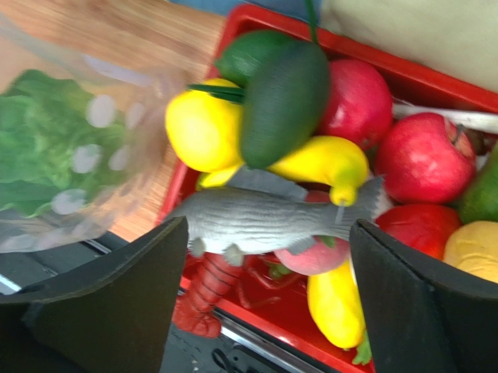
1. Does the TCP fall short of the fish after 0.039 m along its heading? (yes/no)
yes
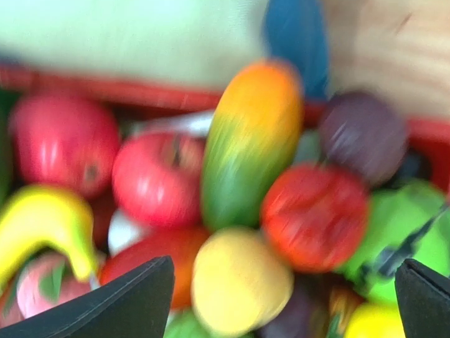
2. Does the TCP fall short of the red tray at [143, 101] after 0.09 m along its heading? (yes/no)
yes
